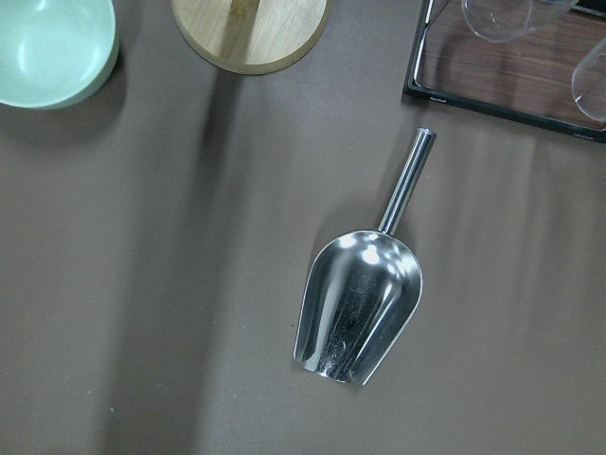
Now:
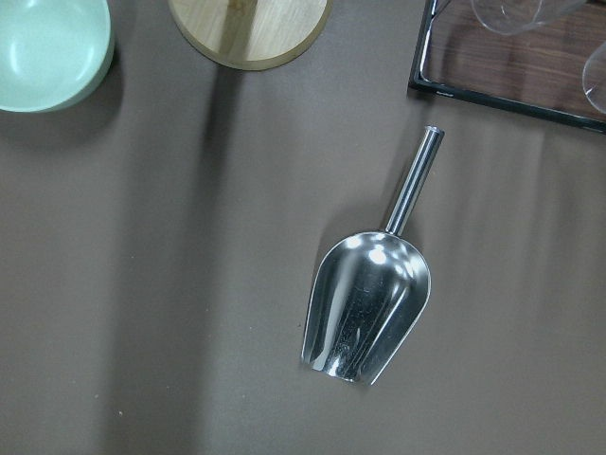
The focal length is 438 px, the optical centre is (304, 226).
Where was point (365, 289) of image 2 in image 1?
[358, 290]
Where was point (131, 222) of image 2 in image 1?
[129, 219]
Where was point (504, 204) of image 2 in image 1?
[496, 208]
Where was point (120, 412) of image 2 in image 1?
[112, 409]
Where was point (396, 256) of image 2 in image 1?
[388, 256]
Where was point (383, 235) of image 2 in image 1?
[376, 235]
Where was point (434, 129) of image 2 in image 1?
[426, 131]
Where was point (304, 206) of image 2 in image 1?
[299, 206]
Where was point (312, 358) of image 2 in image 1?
[304, 359]
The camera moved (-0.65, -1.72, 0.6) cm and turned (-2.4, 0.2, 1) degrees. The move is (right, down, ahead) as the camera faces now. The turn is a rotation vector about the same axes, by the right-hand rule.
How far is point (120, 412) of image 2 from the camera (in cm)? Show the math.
In image 1: (112, 409)
Lens distortion: small
With the camera's turn undone = (112, 409) rotated by (2.4, -0.2, -1) degrees = (116, 391)
Disparity in y = 391 - 412 = -21 px
Pixels from centre = 391 - 226 = 165 px
Depth = (focal length * move down - pixels from centre * move ahead) / disparity = (438 * (-1.72) - 165 * 0.6) / (-21) = (-753.36 - 99) / (-21) = -852.36 / (-21) = 40.6 cm
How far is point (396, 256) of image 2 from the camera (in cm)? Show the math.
In image 1: (388, 256)
Lens distortion: small
With the camera's turn undone = (388, 256) rotated by (2.4, -0.2, -1) degrees = (387, 236)
Disparity in y = 236 - 256 = -20 px
Pixels from centre = 236 - 226 = 10 px
Depth = (focal length * move down - pixels from centre * move ahead) / disparity = (438 * (-1.72) - 10 * 0.6) / (-20) = (-753.36 - 6) / (-20) = -759.36 / (-20) = 38.0 cm
